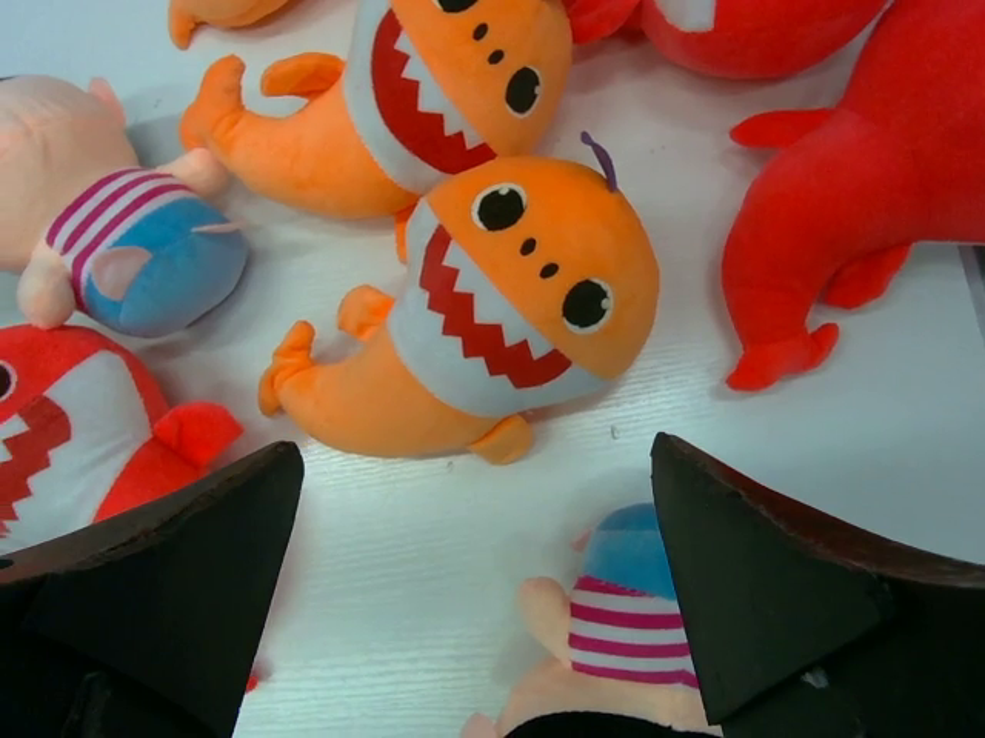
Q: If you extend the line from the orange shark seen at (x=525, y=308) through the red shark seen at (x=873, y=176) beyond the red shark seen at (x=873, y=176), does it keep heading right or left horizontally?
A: Right
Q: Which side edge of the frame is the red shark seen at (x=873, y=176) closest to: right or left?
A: Right
